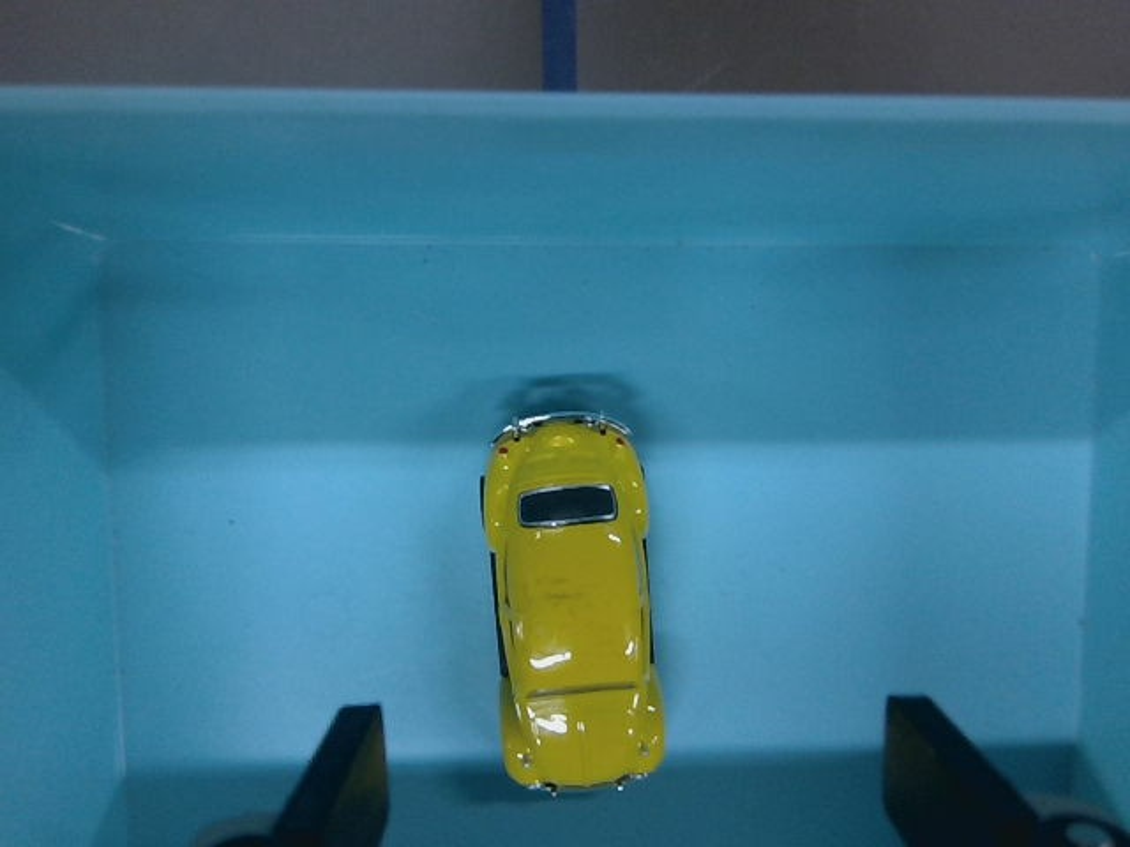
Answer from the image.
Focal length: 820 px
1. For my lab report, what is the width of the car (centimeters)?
About 4.0 cm.
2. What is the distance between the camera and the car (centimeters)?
About 21.0 cm.
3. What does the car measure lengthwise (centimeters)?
About 9.8 cm.
